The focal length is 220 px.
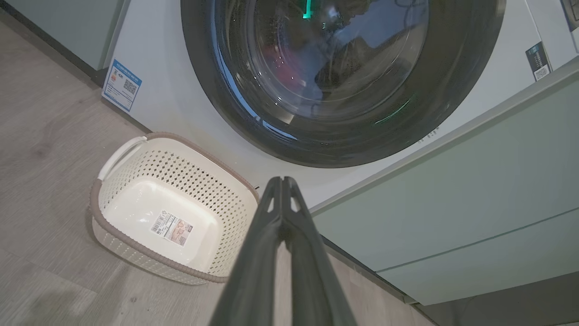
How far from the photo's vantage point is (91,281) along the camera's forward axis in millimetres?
376

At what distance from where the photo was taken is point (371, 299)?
35.76 inches

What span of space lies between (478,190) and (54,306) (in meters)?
0.88

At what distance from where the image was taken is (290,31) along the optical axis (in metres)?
0.40

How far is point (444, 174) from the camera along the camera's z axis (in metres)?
0.51

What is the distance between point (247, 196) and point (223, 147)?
138mm

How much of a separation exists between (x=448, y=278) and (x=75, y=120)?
128.2 centimetres

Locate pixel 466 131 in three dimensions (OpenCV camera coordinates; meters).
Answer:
(0.356, -0.050, 0.435)

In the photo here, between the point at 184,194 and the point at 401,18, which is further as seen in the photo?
the point at 184,194

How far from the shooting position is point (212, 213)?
590 mm

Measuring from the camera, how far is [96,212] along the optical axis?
1.024ft

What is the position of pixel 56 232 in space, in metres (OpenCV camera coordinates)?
(-0.414, 0.136, 0.377)

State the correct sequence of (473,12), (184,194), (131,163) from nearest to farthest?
1. (473,12)
2. (131,163)
3. (184,194)

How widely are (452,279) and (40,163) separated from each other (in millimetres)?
1275

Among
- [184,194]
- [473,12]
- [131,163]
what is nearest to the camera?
[473,12]

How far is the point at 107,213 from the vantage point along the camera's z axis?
440 millimetres

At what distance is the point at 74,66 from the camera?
55.7 cm

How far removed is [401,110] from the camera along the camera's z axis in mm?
411

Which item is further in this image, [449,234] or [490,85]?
[449,234]

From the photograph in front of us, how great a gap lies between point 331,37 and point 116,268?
58.6 cm

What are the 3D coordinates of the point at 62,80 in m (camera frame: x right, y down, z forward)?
(-0.563, -0.192, 0.528)

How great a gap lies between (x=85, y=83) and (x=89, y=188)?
0.30m

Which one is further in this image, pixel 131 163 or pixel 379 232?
pixel 379 232
